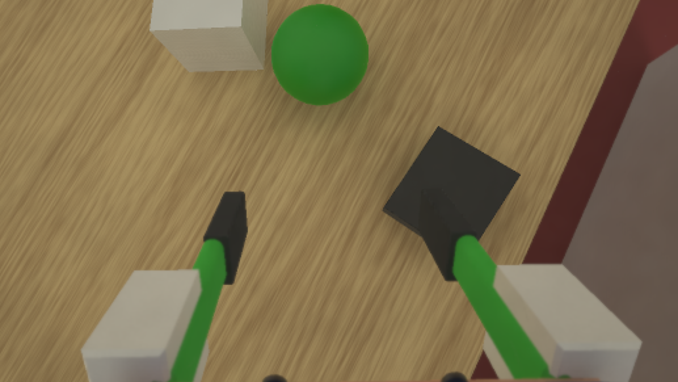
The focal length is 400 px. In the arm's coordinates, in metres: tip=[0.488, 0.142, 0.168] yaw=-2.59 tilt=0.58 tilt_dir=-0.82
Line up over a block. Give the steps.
Block: at (210, 8)
Where the gripper would land: (344, 228)
Error right in the picture ≈ -0.081 m
Error up in the picture ≈ 0.139 m
Picture right, in the arm's axes = (cos(yaw), sin(yaw)) = (cos(-2.59), sin(-2.59)) = (-0.852, -0.524)
Picture up, in the arm's axes = (-sin(yaw), cos(yaw)) = (0.524, -0.852)
Move = error right · picture right + error up · picture up = -0.081 · (-0.852, -0.524) + 0.139 · (0.524, -0.852) = (0.142, -0.076) m
Target = tip + move = (0.488, 0.142) + (0.142, -0.076) = (0.630, 0.066) m
Distance to move = √(0.142² + (-0.076)²) = 0.161 m
Already lined up (within 0.02 m)? 0.161 ≥ 0.02, so no
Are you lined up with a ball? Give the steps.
Ball: at (320, 54)
Where the gripper would land: (344, 228)
Error right in the picture ≈ -0.010 m
Error up in the picture ≈ 0.101 m
Picture right, in the arm's axes = (cos(yaw), sin(yaw)) = (cos(-2.59), sin(-2.59)) = (-0.852, -0.524)
Picture up, in the arm's axes = (-sin(yaw), cos(yaw)) = (0.524, -0.852)
Move = error right · picture right + error up · picture up = -0.010 · (-0.852, -0.524) + 0.101 · (0.524, -0.852) = (0.061, -0.081) m
Target = tip + move = (0.488, 0.142) + (0.061, -0.081) = (0.549, 0.061) m
Distance to move = √(0.061² + (-0.081)²) = 0.101 m
Lined up (within 0.02 m)? 0.101 ≥ 0.02, so no
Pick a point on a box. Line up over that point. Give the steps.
Box: at (458, 179)
Where the gripper would land: (344, 228)
Error right in the picture ≈ 0.073 m
Error up in the picture ≈ 0.028 m
Picture right, in the arm's axes = (cos(yaw), sin(yaw)) = (cos(-2.59), sin(-2.59)) = (-0.852, -0.524)
Picture up, in the arm's axes = (-sin(yaw), cos(yaw)) = (0.524, -0.852)
Move = error right · picture right + error up · picture up = 0.073 · (-0.852, -0.524) + 0.028 · (0.524, -0.852) = (-0.048, -0.062) m
Target = tip + move = (0.488, 0.142) + (-0.048, -0.062) = (0.440, 0.080) m
Distance to move = √((-0.048)² + (-0.062)²) = 0.078 m
Already lined up (within 0.02 m)? 0.078 ≥ 0.02, so no
